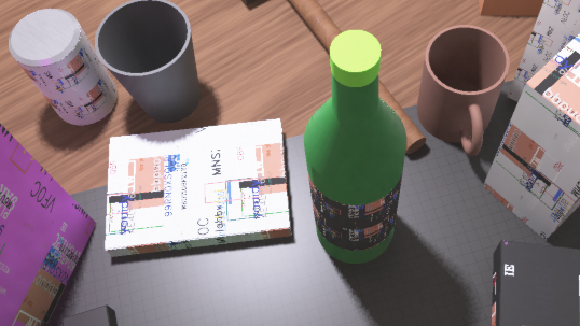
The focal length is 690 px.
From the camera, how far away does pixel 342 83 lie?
1.345ft

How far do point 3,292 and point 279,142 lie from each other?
0.909ft

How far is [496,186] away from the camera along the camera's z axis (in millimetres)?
653

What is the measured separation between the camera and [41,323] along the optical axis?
2.121 ft

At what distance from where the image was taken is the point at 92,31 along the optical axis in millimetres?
799

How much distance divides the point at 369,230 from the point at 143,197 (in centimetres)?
23.3

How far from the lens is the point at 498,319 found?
1.926ft

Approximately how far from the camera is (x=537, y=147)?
1.797 feet

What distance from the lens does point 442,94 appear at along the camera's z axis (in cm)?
62.9

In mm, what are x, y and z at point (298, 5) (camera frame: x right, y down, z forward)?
(9, -177, 767)

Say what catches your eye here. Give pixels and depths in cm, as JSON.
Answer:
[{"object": "cup", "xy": [148, 48], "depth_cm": 72.2}, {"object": "can", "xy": [64, 66], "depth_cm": 64.9}]

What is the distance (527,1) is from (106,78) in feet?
1.511

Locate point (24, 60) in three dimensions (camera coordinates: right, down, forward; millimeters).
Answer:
(-240, -93, 640)

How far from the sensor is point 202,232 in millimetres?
659
